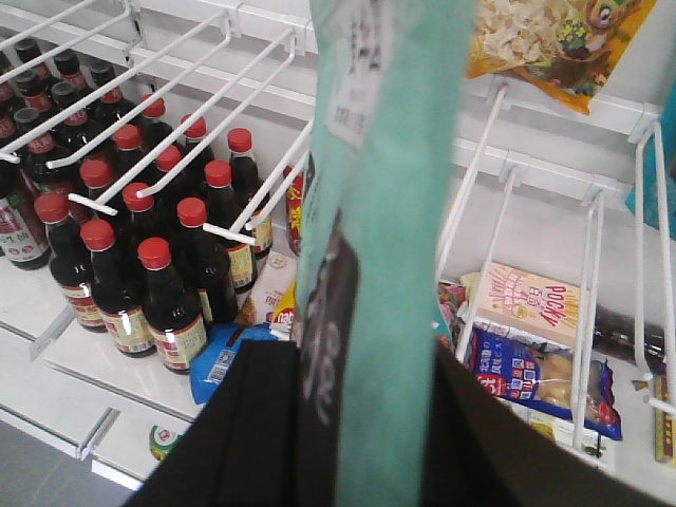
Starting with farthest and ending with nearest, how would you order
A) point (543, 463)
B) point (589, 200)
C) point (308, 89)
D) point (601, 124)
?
point (308, 89) > point (589, 200) > point (601, 124) > point (543, 463)

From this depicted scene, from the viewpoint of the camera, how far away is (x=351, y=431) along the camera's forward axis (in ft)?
0.243

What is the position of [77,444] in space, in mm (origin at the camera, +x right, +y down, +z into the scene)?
(-446, 359, 918)

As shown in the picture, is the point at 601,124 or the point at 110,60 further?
the point at 110,60

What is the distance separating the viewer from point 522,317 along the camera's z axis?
69.1 cm

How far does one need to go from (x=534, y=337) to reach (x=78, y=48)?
0.731 meters

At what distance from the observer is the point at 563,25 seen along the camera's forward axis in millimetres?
428

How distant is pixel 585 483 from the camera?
6.5cm

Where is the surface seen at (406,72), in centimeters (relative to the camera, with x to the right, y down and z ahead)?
(1.0, -2.3, 7.4)

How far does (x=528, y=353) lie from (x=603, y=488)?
2.215 feet

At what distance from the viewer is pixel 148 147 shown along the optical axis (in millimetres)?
705

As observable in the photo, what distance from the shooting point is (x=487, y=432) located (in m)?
0.078

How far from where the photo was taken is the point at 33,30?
1.814 feet

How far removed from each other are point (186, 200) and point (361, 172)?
1.750ft

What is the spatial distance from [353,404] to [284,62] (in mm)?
554

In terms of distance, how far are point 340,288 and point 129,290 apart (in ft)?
1.926

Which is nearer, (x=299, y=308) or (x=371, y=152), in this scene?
(x=371, y=152)

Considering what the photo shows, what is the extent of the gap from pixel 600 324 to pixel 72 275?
2.257 ft

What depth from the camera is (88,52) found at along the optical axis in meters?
0.720

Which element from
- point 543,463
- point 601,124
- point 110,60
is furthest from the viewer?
point 110,60

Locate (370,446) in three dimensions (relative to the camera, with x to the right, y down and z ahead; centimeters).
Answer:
(0.5, 2.9, 7.3)

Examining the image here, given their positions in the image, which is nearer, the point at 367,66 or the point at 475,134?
the point at 367,66

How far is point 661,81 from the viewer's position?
48.9 centimetres
